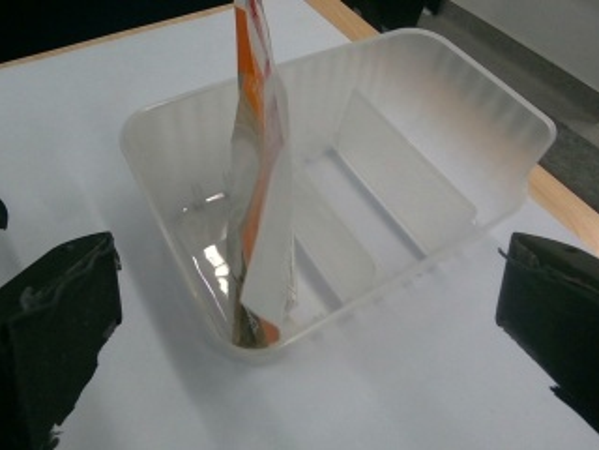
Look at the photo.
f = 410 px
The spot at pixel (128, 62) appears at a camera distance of 0.383 m.
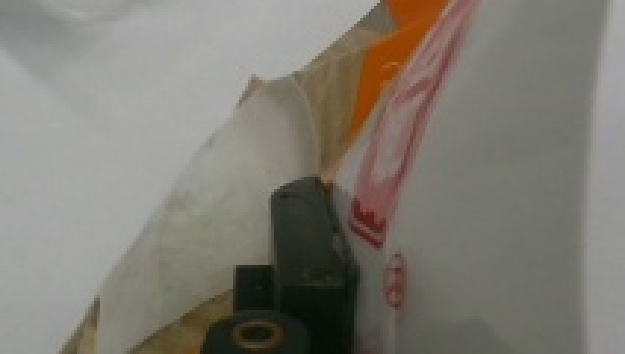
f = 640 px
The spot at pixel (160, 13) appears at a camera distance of 0.267 m.
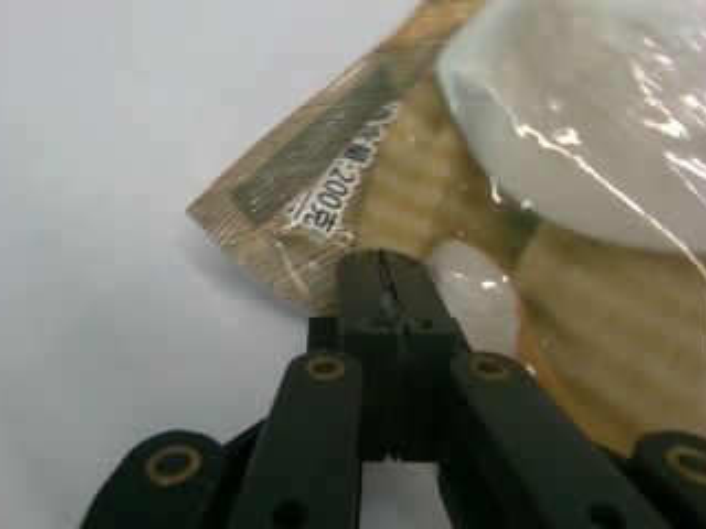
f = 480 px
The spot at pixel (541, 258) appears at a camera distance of 0.102 m.
